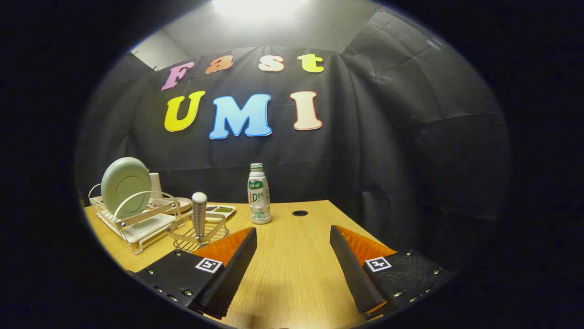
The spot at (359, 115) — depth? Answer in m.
It's 0.798 metres away.
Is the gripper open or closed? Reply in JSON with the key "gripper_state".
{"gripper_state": "open"}
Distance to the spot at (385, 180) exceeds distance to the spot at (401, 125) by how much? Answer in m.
I'd say 0.109 metres.
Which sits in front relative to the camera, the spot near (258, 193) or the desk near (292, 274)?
The desk.
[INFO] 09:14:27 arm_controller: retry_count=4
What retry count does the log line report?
The log line reports a retry count of 4.
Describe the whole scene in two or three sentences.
A wooden table stands in front of a dark curtain decorated with colorful letters. On the table are a dish rack holding a pale green plate, a small wire rack, and a white and green bottle. The two jaws of a gripper, each with a black-and-white square marker, reach in from the bottom of the view.
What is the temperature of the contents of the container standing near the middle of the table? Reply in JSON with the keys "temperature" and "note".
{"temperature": null, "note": "It can't be told from the photo."}
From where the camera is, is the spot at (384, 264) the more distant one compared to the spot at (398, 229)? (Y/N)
N
